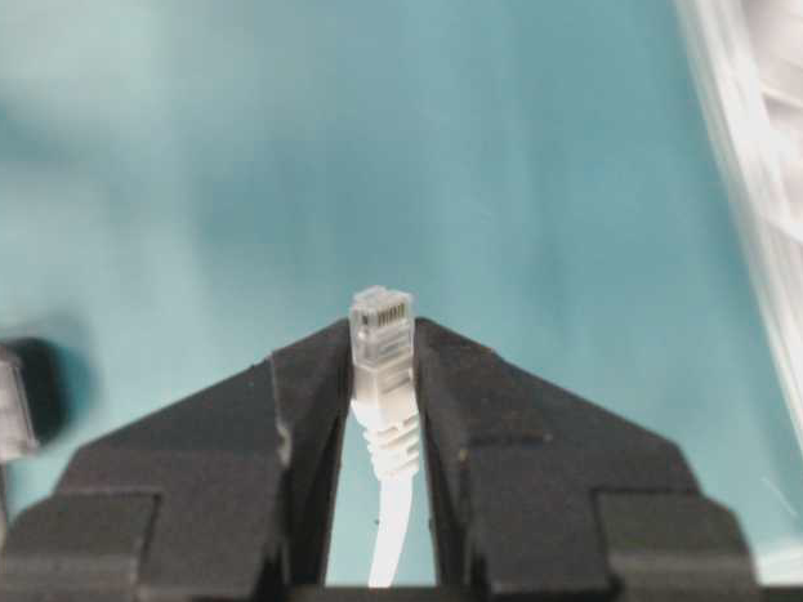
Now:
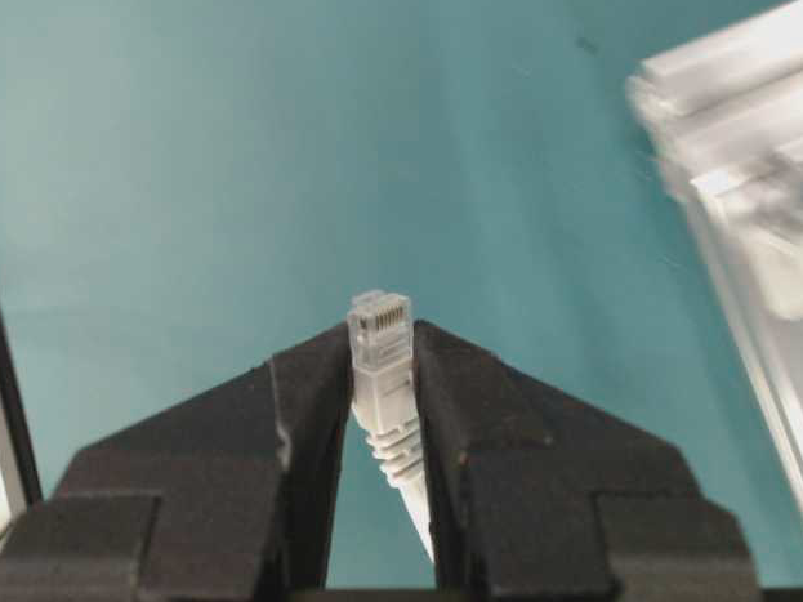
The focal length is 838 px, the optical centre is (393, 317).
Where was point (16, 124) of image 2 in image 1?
out of view
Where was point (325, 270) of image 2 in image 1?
out of view
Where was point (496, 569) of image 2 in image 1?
on the gripper
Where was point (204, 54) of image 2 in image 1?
out of view
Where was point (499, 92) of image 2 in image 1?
out of view
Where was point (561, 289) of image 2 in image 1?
out of view
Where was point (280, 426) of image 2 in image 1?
on the gripper
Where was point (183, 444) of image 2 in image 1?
on the gripper
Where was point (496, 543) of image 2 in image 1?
on the gripper
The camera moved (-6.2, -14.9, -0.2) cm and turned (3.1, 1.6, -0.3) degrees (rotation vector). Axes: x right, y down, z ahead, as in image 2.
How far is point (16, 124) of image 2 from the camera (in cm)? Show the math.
Match in image 1: out of view, so can't triangulate
Estimated depth ≈ 23.2 cm
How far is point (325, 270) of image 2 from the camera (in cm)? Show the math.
Match in image 1: out of view, so can't triangulate
Estimated depth ≈ 22.4 cm
